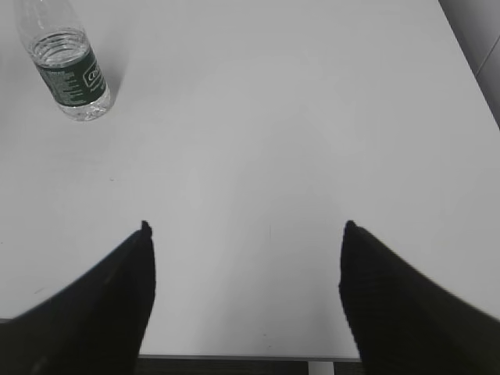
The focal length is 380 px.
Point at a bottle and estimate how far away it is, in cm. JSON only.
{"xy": [52, 35], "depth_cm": 37.1}
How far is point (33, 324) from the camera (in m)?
0.071
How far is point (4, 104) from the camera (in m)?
0.463
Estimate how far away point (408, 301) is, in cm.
7.9
